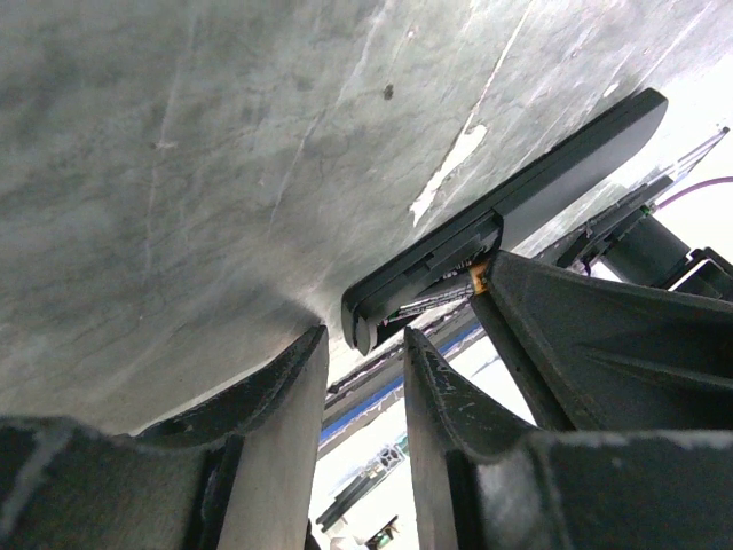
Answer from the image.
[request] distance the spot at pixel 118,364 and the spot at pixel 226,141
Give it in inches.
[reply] 2.0
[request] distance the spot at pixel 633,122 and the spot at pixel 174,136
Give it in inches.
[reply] 6.8
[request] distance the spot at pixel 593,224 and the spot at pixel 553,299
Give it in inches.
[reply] 11.1
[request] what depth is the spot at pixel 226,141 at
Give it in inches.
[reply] 2.7
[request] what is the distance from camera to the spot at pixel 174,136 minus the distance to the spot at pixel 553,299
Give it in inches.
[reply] -3.4
